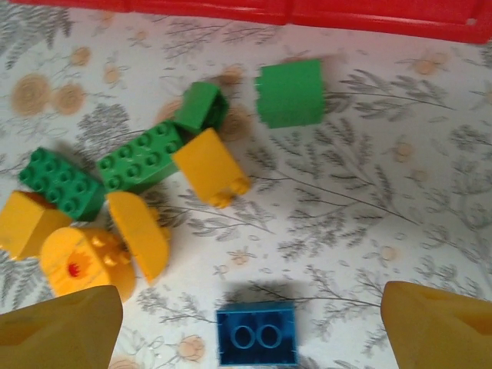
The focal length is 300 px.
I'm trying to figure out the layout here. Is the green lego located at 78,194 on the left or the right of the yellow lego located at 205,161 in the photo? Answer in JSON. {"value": "left"}
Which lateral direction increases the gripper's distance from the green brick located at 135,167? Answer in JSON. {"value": "right"}
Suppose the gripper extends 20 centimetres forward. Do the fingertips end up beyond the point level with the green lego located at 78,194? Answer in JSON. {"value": true}
